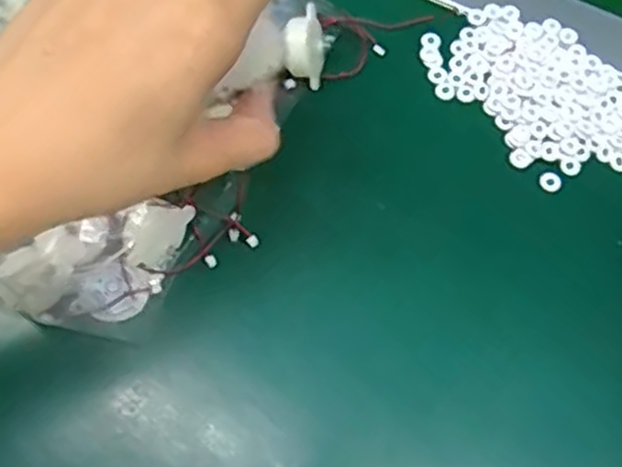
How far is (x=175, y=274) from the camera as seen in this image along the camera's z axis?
14.64 inches

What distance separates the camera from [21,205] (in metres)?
0.24

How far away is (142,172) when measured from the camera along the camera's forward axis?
0.26m

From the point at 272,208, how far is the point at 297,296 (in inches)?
1.89

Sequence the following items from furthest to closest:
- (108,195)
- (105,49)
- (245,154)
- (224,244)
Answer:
1. (224,244)
2. (245,154)
3. (108,195)
4. (105,49)

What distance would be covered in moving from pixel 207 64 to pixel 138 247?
5.22 inches

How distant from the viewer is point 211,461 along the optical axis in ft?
1.15

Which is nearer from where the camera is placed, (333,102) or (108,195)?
(108,195)

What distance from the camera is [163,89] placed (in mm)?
239

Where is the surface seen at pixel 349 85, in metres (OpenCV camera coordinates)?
(0.022, -0.082, 0.407)

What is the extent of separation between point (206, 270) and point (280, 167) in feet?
0.22

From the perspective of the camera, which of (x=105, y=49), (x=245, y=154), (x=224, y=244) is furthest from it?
(x=224, y=244)

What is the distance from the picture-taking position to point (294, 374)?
376mm

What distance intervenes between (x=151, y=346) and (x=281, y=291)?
0.07 m

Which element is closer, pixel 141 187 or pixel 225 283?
pixel 141 187

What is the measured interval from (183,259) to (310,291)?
0.07m

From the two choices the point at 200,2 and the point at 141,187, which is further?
the point at 141,187

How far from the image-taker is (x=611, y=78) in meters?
0.41

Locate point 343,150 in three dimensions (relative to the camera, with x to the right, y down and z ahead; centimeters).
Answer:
(1.8, -4.5, 39.8)

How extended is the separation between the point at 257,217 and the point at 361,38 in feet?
0.39

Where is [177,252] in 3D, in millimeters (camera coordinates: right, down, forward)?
(-67, 10, 373)

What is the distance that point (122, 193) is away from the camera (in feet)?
0.85

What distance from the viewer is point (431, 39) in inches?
16.38
